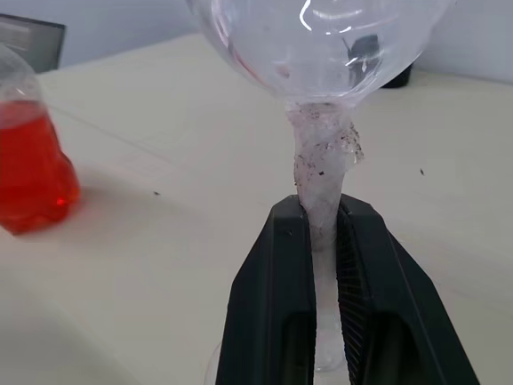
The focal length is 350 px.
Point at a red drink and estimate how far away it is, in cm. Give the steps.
Pixel: (38, 180)
Opposite edges: (40, 102), (40, 228)
Size in pixels = 228 - 102 = 126 px
Physical size ≈ 9.1 cm
Depth = focal length * physical size / size in pixels = 350 * 9.1 / 126 = 25.3 cm
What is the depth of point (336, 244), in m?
0.09
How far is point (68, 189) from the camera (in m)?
0.26
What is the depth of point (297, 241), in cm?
7.3
